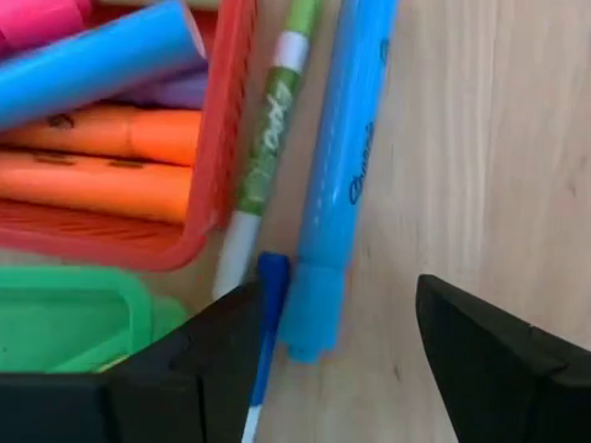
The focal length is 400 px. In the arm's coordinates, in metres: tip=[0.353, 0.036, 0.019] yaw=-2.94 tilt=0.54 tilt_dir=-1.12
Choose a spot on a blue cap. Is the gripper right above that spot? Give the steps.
Blue cap: pixel (314, 299)
Where the gripper would land: (339, 290)
Offset right in the picture ≈ -0.007 m
Offset up in the picture ≈ -0.003 m
Picture right, in the arm's axes = (cos(yaw), sin(yaw)) = (cos(-2.94), sin(-2.94)) = (-0.980, -0.200)
Picture up, in the arm's axes = (-sin(yaw), cos(yaw)) = (0.200, -0.980)
Move = offset right * picture right + offset up * picture up = -0.007 * (-0.980, -0.200) + (-0.003) * (0.200, -0.980) = (0.006, 0.004) m
New position = tip + move = (0.353, 0.036) + (0.006, 0.004) = (0.359, 0.040) m
Distance to move = sqrt(0.006^2 + 0.004^2) = 0.007 m
Lined up (within 0.02 m)? 0.007 < 0.02, so yes
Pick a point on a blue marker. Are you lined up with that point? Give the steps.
Blue marker: pixel (361, 51)
Where the gripper would land: (339, 290)
Offset right in the picture ≈ 0.007 m
Offset up in the picture ≈ 0.069 m
Picture right, in the arm's axes = (cos(yaw), sin(yaw)) = (cos(-2.94), sin(-2.94)) = (-0.980, -0.200)
Picture up, in the arm's axes = (-sin(yaw), cos(yaw)) = (0.200, -0.980)
Move = offset right * picture right + offset up * picture up = 0.007 * (-0.980, -0.200) + 0.069 * (0.200, -0.980) = (0.007, -0.069) m
New position = tip + move = (0.353, 0.036) + (0.007, -0.069) = (0.360, -0.033) m
Distance to move = sqrt(0.007^2 + (-0.069)^2) = 0.069 m
Lined up (within 0.02 m)? 0.069 >= 0.02, so no
